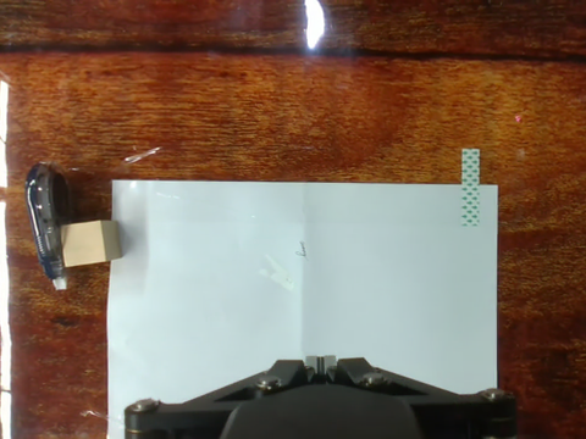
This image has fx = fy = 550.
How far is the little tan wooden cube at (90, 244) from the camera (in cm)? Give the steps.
Physical span: about 3.0 cm
Edges: (87, 222), (93, 263)
Span in the image = sqrt((93 - 87)^2 + (263 - 222)^2) = 41 px
Distance from the camera = focal length * physical span / span in the image = 550 * 3.0 / 41 = 40.2 cm
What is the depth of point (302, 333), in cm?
42.6
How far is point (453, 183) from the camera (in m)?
0.425
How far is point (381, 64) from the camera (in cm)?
42.7
